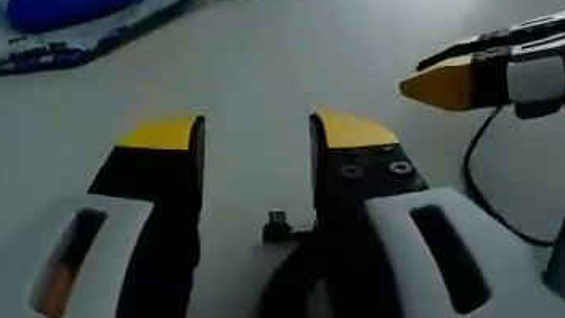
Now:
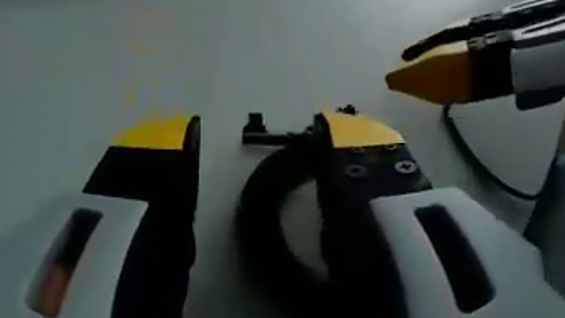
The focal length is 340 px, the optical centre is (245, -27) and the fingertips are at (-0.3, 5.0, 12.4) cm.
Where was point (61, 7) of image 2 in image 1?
[55, 85]
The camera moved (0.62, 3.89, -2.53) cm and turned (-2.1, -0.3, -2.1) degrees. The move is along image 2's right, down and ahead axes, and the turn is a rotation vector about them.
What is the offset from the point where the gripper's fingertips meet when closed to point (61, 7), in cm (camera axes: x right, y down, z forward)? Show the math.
Same point in image 1: (55, 85)
Lens distortion: too large to triangulate
Depth by eye ≈ 21.0 cm
Right of the camera ≈ -12.7 cm
Down from the camera ≈ 2.3 cm
From the fingertips = (right, down, depth) − fingertips = (-12.7, 2.3, 21.0) − (-0.3, 5.0, 12.4) = (-12.4, -2.7, 8.6) cm
Would the fingertips close on that exact spot? no
